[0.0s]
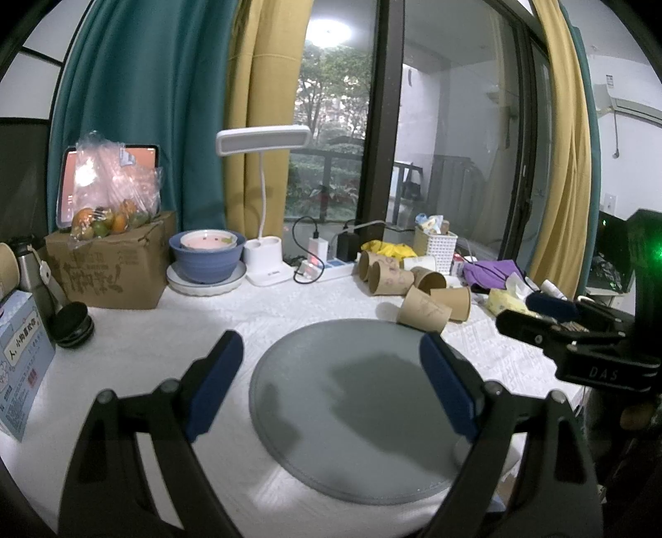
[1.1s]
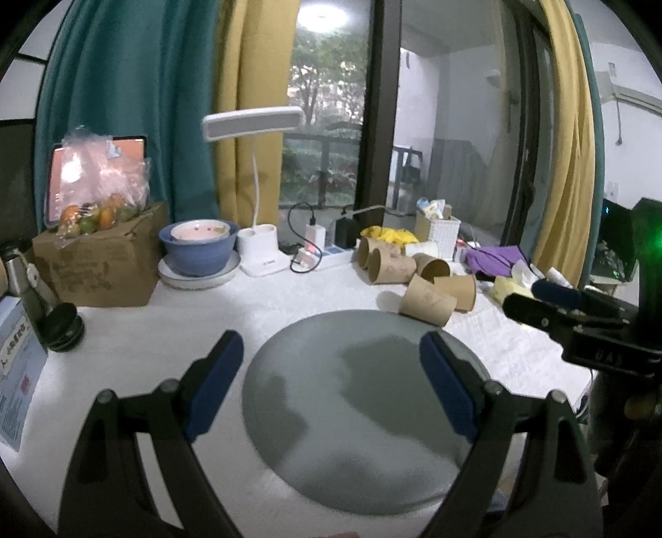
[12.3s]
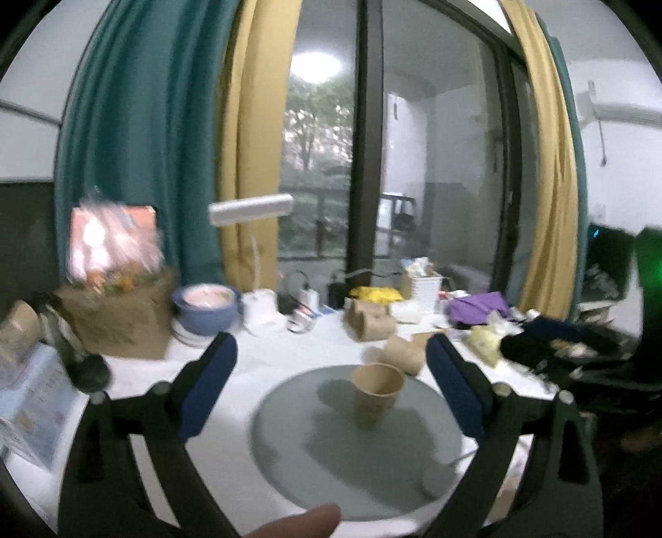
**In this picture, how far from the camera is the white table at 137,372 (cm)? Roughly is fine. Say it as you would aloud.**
Thirty-four centimetres

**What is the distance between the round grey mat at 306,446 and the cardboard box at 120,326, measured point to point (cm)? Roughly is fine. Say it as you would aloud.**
Thirty-nine centimetres

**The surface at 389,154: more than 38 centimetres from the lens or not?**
Yes

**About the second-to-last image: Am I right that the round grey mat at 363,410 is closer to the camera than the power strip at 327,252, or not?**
Yes

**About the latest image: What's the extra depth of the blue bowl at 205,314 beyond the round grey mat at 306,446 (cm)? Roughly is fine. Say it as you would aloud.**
Nineteen centimetres

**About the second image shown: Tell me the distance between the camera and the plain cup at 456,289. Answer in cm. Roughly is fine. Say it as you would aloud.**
Forty-one centimetres

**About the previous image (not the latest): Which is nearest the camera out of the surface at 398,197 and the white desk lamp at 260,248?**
The white desk lamp at 260,248

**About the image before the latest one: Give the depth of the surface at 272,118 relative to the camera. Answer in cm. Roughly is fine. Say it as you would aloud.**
Thirty-two centimetres

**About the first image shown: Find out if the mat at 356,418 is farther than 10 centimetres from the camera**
Yes

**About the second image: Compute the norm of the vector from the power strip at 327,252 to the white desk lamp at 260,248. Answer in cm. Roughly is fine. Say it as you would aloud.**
Fifteen centimetres

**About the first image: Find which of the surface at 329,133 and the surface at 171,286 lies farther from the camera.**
The surface at 329,133

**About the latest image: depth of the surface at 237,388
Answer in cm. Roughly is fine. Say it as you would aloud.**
Thirty-eight centimetres

